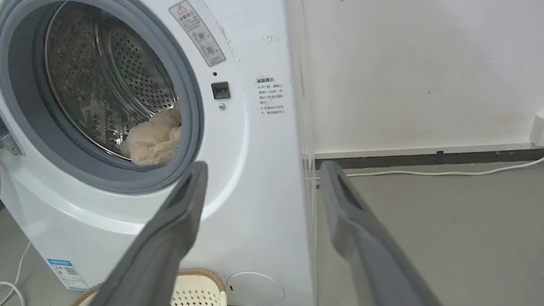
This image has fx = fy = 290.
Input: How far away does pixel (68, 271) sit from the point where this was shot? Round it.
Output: 24 inches
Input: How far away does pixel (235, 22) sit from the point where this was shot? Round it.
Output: 12 inches
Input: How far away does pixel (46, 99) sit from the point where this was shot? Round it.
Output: 19 inches
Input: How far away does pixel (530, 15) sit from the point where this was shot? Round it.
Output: 28 inches
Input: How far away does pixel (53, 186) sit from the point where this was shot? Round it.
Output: 20 inches
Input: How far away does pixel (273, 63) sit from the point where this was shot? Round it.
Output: 13 inches
